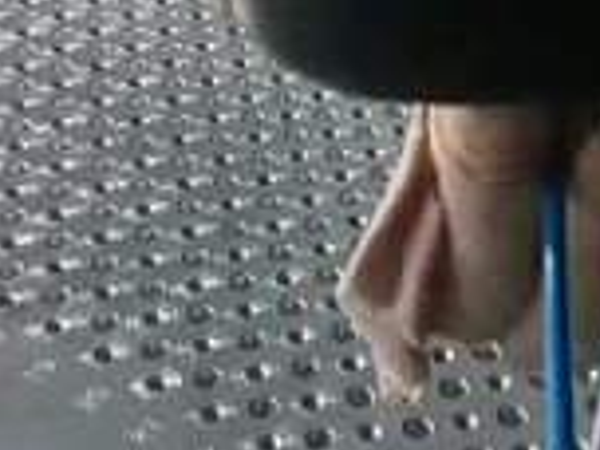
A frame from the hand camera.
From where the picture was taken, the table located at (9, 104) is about 472 millimetres away.
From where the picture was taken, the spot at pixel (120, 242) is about 406 millimetres away.
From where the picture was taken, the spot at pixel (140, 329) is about 372 millimetres away.
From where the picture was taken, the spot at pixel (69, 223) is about 413 millimetres away.
